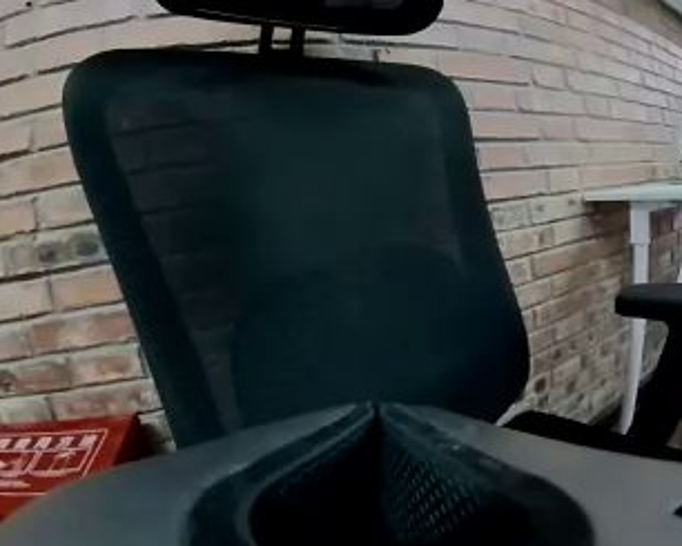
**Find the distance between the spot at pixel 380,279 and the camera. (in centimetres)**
Along the camera's viewing axis, the spot at pixel 380,279 is 38.0 centimetres out.

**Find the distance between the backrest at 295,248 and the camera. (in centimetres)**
Along the camera's viewing axis, the backrest at 295,248 is 35.0 centimetres out.

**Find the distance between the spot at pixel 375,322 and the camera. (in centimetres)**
Along the camera's viewing axis, the spot at pixel 375,322 is 37.3 centimetres out.

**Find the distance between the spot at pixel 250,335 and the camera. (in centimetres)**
Along the camera's viewing axis, the spot at pixel 250,335 is 32.5 centimetres out.

